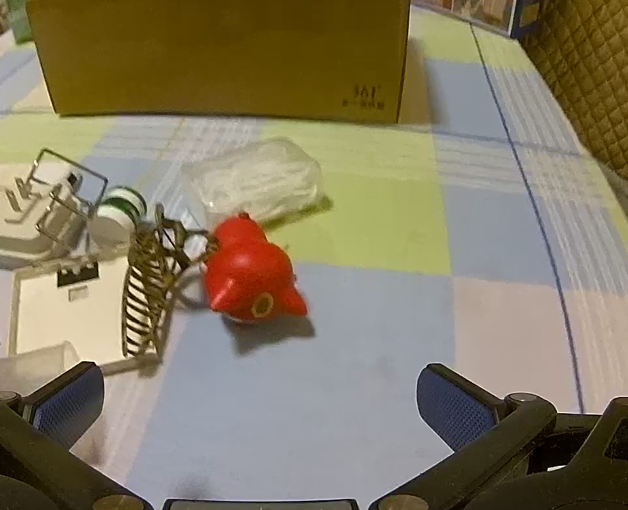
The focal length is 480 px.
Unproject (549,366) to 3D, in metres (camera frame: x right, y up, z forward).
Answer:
(0.133, -0.062, 0.245)

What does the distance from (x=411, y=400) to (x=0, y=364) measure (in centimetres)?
20.2

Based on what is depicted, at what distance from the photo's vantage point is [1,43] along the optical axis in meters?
0.595

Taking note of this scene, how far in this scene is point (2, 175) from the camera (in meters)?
0.333

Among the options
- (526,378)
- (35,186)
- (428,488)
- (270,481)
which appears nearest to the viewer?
(428,488)

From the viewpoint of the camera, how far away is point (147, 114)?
430 millimetres

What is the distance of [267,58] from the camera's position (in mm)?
377

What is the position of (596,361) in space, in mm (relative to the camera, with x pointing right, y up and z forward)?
(167, -62, 247)

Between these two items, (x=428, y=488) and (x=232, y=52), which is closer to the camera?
(x=428, y=488)

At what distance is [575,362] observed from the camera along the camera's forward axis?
247 mm

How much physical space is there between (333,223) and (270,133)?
125mm

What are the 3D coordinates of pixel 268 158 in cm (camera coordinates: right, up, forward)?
(-3.0, 6.6, 32.8)

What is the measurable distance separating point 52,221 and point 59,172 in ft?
0.245

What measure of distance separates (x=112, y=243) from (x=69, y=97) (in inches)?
8.52

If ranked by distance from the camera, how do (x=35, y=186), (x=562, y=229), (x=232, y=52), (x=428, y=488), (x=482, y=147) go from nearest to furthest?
1. (x=428, y=488)
2. (x=35, y=186)
3. (x=562, y=229)
4. (x=232, y=52)
5. (x=482, y=147)

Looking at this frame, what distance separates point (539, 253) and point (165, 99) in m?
0.336

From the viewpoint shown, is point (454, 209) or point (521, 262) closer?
point (521, 262)

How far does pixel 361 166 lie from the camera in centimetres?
37.3

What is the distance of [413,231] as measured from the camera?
1.053 ft

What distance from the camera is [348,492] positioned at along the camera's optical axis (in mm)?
197

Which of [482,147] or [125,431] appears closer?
[125,431]

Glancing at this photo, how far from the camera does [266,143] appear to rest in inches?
13.39

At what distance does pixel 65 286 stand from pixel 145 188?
0.106 metres
